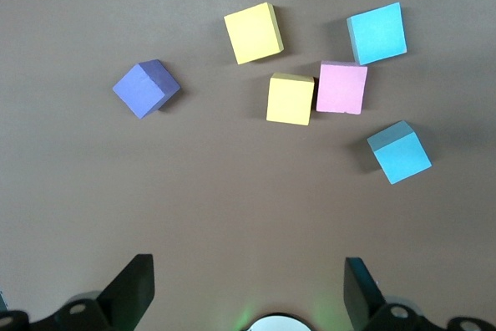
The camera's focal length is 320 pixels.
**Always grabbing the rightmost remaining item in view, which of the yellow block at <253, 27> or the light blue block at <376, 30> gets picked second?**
the yellow block

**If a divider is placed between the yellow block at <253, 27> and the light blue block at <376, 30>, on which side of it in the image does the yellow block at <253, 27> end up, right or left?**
left

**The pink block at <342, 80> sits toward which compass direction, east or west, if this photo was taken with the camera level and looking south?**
west

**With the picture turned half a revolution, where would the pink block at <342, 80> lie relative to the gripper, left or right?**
left

